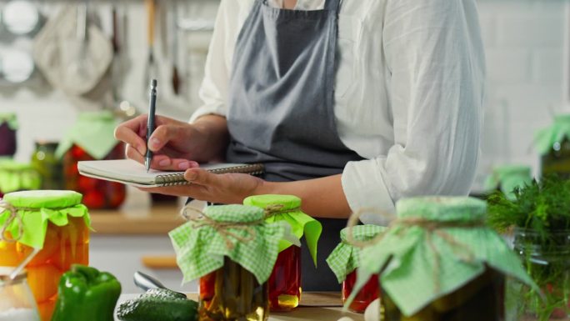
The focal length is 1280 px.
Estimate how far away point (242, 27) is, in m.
2.017
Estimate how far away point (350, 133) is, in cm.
185.3
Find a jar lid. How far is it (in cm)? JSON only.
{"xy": [442, 208], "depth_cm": 126.4}
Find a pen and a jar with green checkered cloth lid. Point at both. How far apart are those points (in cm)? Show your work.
Pen: at (151, 122), depth ~ 179.1 cm
Jar with green checkered cloth lid: at (287, 249), depth ~ 153.6 cm
Offset in the image plane ~ 24.8 cm
Depth offset = 179.1 - 153.6 = 25.5 cm
Straight-line distance = sqrt(offset in the image plane**2 + depth offset**2) = sqrt(24.8**2 + 25.5**2) = 35.6 cm
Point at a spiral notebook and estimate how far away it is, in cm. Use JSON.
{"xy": [152, 176], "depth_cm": 168.1}
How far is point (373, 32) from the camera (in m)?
1.784
